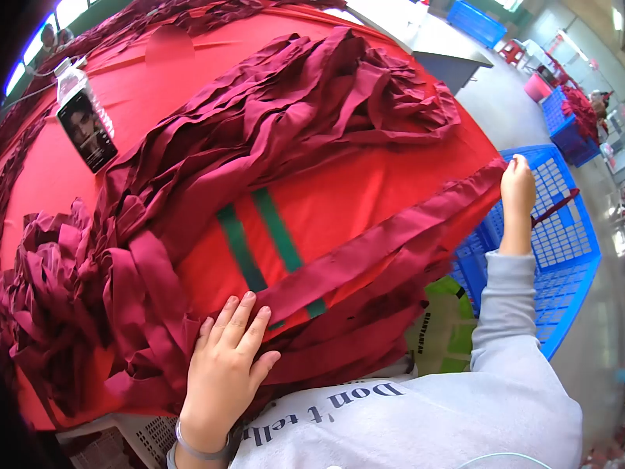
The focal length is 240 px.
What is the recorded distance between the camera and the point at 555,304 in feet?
2.152

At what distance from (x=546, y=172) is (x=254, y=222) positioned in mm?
1628

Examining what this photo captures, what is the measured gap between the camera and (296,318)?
267 millimetres

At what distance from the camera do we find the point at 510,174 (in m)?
0.278

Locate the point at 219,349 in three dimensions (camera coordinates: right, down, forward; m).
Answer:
(-0.096, 0.112, 0.208)

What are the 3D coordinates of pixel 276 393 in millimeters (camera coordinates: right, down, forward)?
(-54, 205, 261)

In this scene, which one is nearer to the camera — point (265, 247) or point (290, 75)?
point (265, 247)

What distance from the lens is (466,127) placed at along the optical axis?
1.296 ft

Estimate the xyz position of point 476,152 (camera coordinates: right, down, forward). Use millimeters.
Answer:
(325, -172, 381)

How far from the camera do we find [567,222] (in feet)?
2.711

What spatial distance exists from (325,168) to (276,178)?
7.0 centimetres

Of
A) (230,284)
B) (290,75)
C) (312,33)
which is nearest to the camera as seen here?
(230,284)

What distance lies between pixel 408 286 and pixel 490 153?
0.341 m

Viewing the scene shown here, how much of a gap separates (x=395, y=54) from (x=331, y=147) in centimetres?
40.9

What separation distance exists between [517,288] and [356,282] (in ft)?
0.808

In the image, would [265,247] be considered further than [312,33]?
No

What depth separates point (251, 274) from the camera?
279mm

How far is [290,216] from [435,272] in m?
0.314

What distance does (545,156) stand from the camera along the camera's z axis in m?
0.853

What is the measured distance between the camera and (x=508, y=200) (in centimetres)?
26.9

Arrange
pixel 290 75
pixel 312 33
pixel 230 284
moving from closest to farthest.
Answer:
pixel 230 284 < pixel 290 75 < pixel 312 33

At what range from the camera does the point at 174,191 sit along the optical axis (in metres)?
0.260

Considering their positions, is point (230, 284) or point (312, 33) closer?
point (230, 284)
